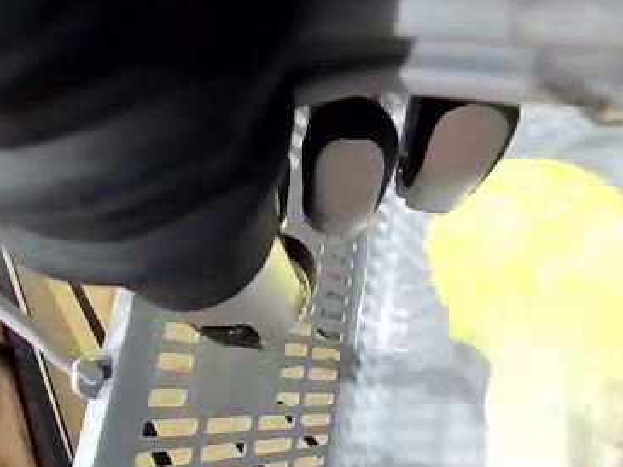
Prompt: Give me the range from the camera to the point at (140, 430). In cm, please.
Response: Looks like 21 centimetres.

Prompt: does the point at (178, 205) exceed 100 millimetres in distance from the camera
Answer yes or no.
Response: No

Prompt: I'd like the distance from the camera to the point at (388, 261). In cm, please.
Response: It's 36 centimetres away.

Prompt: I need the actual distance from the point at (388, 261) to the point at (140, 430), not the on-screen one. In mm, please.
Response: I get 207 millimetres.

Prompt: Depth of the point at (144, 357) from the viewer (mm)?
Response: 205 millimetres from the camera.

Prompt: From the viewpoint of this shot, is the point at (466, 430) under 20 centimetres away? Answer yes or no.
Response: No

